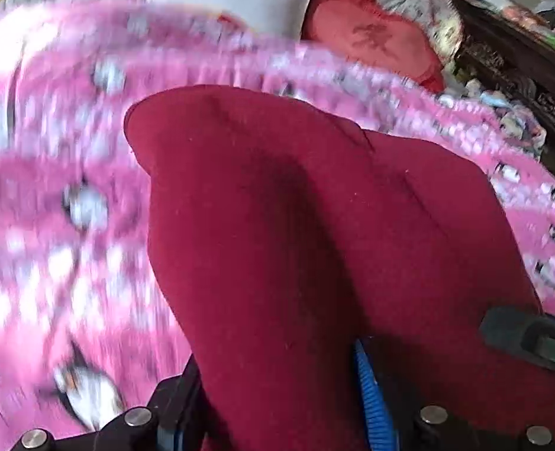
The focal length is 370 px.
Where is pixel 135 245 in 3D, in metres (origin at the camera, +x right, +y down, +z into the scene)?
(-0.097, 0.013, 0.236)

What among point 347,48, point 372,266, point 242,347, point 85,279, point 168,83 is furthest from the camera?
point 347,48

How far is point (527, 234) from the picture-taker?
0.386 metres

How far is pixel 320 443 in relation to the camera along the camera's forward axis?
8.4cm

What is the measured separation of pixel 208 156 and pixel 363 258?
6.9 centimetres

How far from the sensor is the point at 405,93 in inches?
21.61

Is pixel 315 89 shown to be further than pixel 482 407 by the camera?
Yes

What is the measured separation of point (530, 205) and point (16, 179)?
1.956 ft

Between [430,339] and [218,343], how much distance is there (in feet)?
0.259

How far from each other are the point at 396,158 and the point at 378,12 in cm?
91.0

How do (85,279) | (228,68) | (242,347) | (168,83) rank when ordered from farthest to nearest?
(228,68) > (168,83) > (85,279) > (242,347)

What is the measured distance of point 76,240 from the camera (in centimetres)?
22.1

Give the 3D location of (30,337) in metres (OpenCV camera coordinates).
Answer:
(-0.143, 0.062, 0.168)

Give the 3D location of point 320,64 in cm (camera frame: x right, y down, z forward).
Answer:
(5.8, -22.3, 46.7)

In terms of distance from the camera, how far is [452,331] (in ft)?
0.408

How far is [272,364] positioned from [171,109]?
12.2 cm

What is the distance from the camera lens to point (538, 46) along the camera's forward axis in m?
0.843

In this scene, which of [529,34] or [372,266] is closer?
[372,266]

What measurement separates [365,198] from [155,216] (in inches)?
3.19

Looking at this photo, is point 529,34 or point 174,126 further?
point 529,34

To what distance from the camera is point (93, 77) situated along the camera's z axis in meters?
0.276

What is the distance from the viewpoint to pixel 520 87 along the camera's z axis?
95.4 cm

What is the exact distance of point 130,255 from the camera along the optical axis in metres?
0.230
